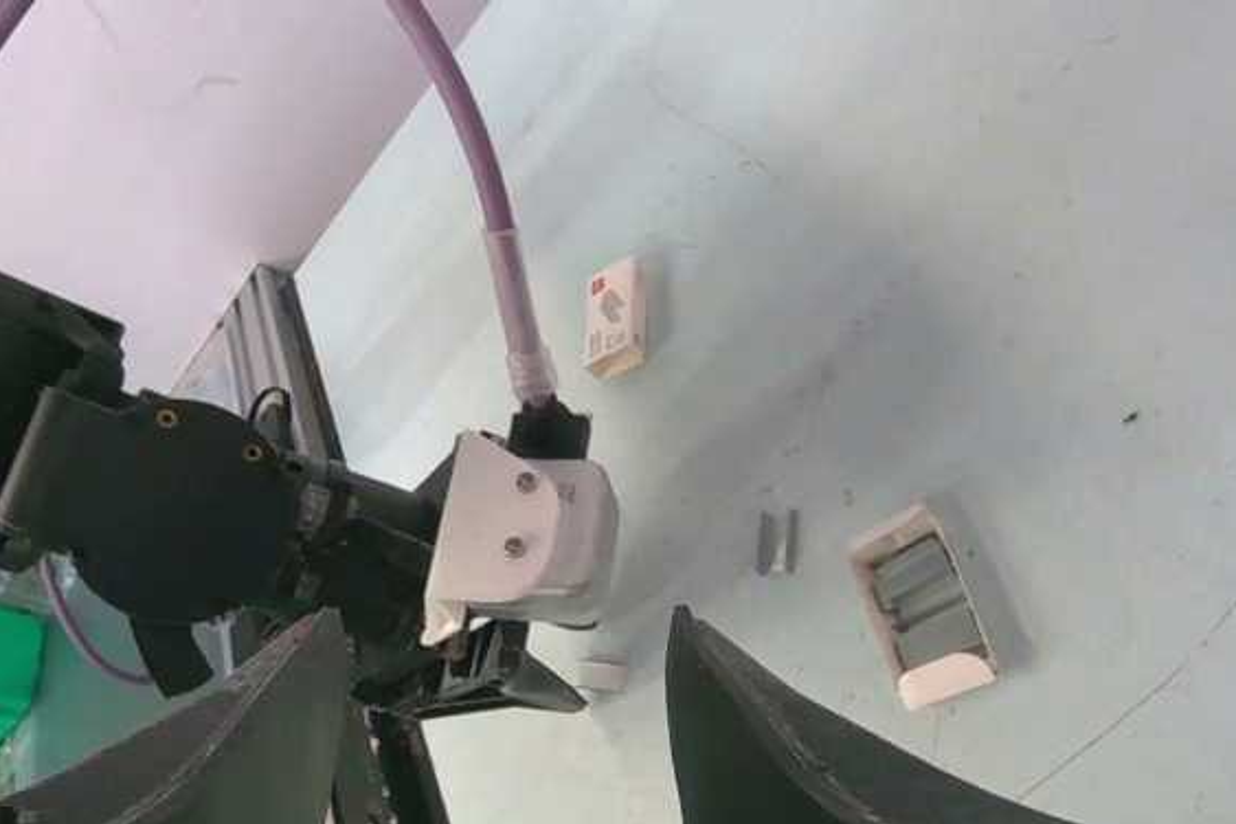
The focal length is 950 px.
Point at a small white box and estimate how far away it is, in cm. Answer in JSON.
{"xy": [618, 286], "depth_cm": 47.0}
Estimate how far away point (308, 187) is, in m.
0.857
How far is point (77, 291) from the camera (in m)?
0.856
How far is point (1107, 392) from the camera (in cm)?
30.1
